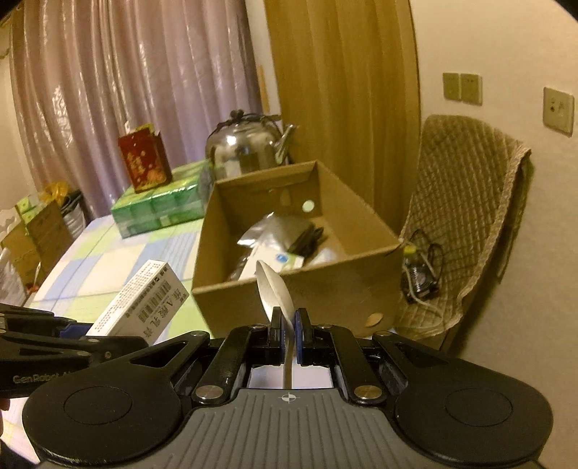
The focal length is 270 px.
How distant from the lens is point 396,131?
82.5 cm

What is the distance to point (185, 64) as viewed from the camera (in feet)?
4.013

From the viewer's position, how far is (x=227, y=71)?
128.2 cm

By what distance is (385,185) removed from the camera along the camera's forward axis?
93.7 centimetres

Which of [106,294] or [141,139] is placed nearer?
[106,294]

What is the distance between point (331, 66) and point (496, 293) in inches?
33.02

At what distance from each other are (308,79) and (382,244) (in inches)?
25.50

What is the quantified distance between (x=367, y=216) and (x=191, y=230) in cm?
44.6

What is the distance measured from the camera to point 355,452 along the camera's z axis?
0.038 m

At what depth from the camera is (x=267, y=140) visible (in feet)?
2.156

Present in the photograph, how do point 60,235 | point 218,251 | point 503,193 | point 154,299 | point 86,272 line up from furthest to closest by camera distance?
1. point 60,235
2. point 86,272
3. point 503,193
4. point 218,251
5. point 154,299

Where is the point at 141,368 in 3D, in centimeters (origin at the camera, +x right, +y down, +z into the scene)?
(-4.0, 3.2, 6.0)

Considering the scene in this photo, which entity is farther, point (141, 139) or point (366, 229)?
point (141, 139)

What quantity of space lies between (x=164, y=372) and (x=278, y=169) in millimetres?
488

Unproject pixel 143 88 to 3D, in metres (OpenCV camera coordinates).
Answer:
(-0.862, -0.969, 1.232)

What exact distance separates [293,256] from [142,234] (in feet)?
1.621

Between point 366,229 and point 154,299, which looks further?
point 366,229

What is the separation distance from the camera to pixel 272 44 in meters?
0.622

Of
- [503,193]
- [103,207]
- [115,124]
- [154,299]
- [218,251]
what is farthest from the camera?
[103,207]

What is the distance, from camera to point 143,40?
1055 millimetres

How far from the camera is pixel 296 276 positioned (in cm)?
24.3

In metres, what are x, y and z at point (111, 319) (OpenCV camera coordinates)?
(-0.126, 0.050, 0.159)

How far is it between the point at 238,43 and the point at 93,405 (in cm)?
168.3
